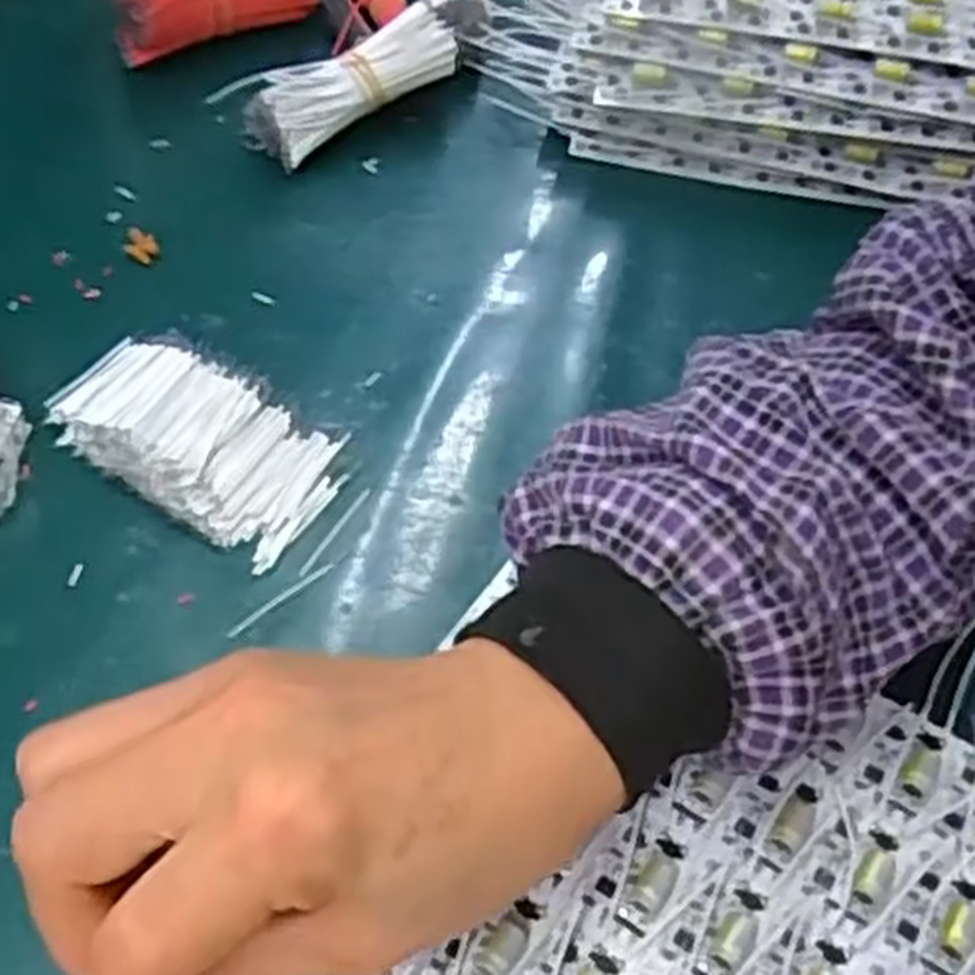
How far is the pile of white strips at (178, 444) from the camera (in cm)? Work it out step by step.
Opposite edges: (88, 367), (316, 519)
Actual size ≈ 8.8 cm
Size in the image = √((316 - 88)² + (519 - 367)²) = 274 px
Focal length ≈ 1170 px
Distance from the camera = focal length · actual size / size in the image = 1170 · 8.8 / 274 = 37.6 cm
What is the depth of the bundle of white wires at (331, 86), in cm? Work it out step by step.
Opposite edges: (247, 135), (454, 30)
Actual size ≈ 9.6 cm
Size in the image = √((454 - 247)² + (135 - 30)²) = 232 px
Distance from the camera = focal length · actual size / size in the image = 1170 · 9.6 / 232 = 48.4 cm
